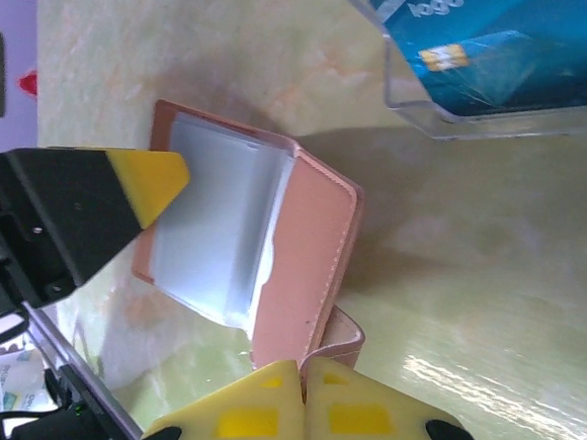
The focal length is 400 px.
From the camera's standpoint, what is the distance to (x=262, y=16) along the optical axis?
19.9 cm

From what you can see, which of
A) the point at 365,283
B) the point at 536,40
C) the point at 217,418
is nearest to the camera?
the point at 217,418

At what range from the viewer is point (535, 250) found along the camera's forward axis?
0.12 meters

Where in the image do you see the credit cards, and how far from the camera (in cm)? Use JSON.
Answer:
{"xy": [495, 36], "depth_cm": 9.3}

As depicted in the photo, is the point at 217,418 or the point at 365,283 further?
the point at 365,283

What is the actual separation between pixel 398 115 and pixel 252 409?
0.12 m

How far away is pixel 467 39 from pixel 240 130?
111mm

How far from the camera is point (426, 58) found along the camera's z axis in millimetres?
108

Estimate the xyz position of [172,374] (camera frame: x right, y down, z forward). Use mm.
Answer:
(-86, 110, 278)

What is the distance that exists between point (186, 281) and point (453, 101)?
15.2 centimetres

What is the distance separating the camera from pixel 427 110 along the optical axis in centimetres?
13.9

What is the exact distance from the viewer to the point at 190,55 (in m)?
0.25

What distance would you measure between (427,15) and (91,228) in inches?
5.72

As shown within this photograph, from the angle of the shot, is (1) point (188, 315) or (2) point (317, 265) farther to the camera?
(1) point (188, 315)

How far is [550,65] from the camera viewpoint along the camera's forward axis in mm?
95

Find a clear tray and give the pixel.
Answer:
(414, 118)

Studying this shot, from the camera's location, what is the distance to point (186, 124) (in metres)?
0.20

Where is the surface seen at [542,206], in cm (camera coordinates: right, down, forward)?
(7.3, -0.4, 11.5)

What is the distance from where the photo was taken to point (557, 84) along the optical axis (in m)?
0.10
